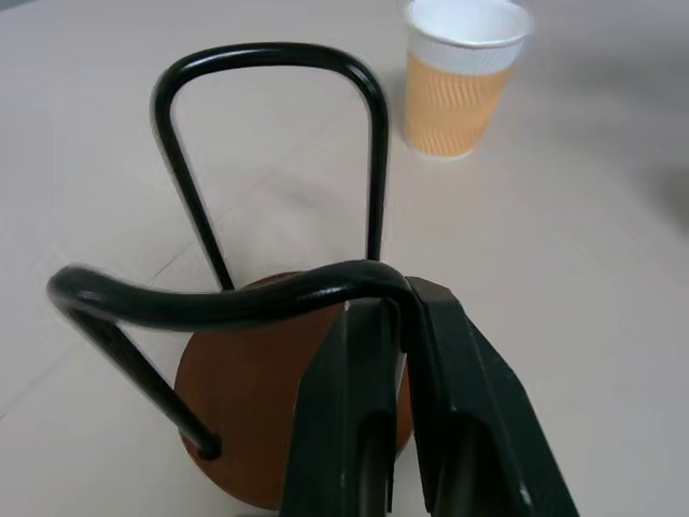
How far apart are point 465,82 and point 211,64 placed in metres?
0.186

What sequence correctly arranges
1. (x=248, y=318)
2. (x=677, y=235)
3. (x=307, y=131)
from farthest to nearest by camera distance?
1. (x=307, y=131)
2. (x=677, y=235)
3. (x=248, y=318)

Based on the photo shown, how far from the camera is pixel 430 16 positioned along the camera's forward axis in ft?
0.859

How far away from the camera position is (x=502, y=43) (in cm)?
22.7

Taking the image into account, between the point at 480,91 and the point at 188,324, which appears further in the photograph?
the point at 480,91

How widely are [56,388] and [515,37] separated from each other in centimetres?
29.2

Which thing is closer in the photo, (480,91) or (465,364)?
(465,364)

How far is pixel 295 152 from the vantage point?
0.298 m

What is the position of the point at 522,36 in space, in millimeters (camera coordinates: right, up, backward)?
(98, 124, -231)

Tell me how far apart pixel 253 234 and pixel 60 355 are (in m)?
0.114

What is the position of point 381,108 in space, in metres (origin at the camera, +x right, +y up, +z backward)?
(0.011, 0.046, -0.128)

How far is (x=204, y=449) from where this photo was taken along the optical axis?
0.156 meters

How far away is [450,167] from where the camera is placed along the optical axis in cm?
29.0

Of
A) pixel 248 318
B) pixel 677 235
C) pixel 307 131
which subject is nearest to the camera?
pixel 248 318

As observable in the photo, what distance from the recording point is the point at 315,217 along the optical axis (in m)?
0.258

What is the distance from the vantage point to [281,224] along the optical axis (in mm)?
254

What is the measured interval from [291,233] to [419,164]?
0.106 meters

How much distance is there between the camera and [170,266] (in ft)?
0.763

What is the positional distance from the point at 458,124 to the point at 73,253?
0.245 m

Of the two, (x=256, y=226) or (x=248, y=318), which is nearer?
(x=248, y=318)

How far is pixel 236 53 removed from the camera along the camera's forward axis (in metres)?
0.103

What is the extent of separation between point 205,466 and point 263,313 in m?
0.127

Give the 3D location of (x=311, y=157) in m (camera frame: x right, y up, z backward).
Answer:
(-0.023, 0.071, -0.294)
